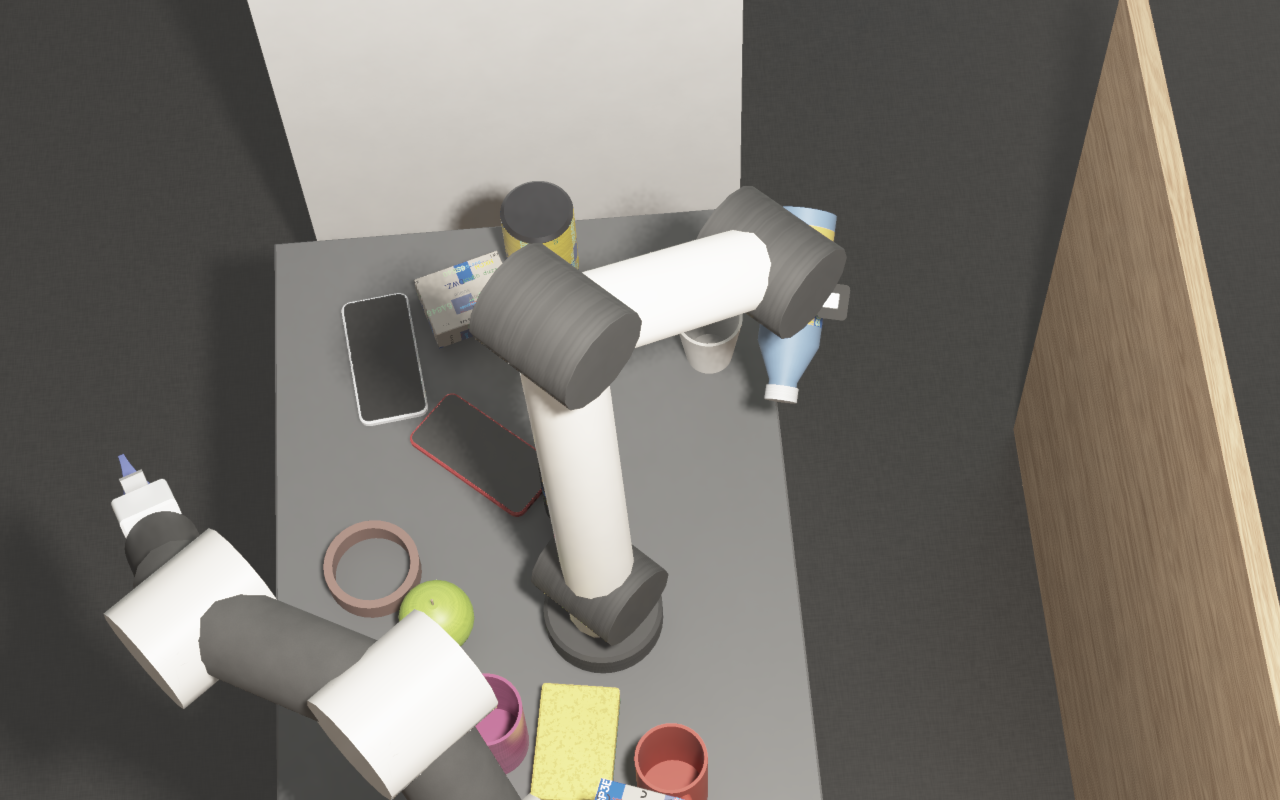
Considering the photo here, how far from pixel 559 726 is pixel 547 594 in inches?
4.96

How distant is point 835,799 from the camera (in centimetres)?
281.3

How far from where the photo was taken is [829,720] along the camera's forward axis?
2.859m

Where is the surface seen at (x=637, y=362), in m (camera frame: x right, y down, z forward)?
(-0.003, -0.038, 2.404)

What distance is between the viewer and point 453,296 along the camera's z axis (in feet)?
7.916

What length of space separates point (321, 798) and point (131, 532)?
339 mm

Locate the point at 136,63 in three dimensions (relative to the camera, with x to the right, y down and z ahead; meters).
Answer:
(-0.713, -0.476, 3.340)

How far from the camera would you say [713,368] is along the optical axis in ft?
7.818

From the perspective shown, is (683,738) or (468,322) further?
(468,322)

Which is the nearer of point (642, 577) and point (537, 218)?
point (642, 577)

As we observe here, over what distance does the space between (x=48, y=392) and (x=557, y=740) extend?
1193 mm

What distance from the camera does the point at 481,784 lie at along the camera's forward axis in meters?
1.866

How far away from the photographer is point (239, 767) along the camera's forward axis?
2.854 m

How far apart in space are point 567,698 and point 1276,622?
2.173 feet

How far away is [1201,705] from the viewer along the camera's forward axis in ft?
6.986

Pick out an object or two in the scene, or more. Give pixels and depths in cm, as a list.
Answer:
- box (454, 296): 241.3 cm

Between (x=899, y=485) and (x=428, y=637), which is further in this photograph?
(x=899, y=485)

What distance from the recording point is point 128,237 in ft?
10.519
